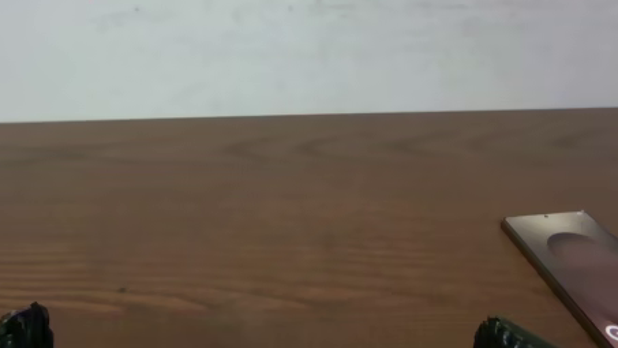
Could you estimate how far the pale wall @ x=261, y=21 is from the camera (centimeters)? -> 54.6 centimeters from the camera.
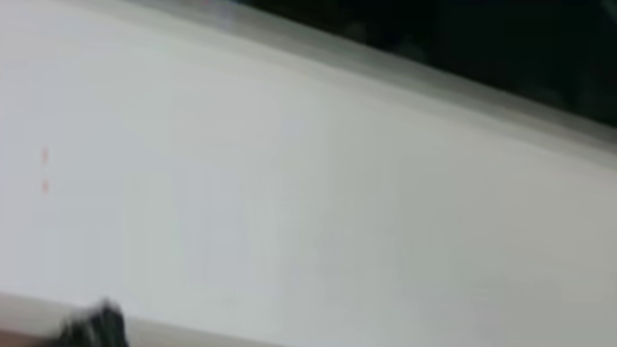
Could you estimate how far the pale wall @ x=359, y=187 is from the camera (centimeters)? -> 66.1 centimeters from the camera.
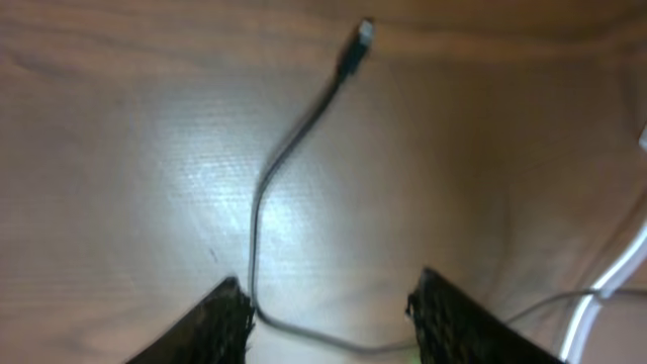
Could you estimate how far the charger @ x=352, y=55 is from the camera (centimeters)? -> 19.7 centimeters from the camera.
